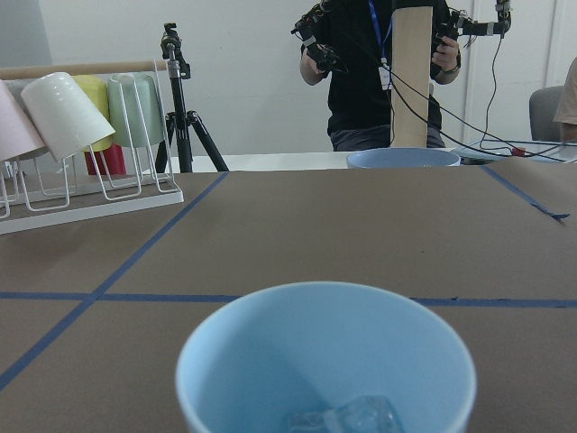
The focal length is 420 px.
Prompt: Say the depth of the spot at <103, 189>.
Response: 526 mm.

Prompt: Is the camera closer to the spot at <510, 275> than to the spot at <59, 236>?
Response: Yes.

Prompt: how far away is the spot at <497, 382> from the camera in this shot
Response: 216 mm.

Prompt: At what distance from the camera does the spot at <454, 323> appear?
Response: 266 mm.

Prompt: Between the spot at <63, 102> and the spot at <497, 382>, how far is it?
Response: 483 mm.

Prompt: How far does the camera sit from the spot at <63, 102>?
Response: 462 mm.

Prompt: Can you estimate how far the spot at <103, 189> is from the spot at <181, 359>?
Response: 421 mm.

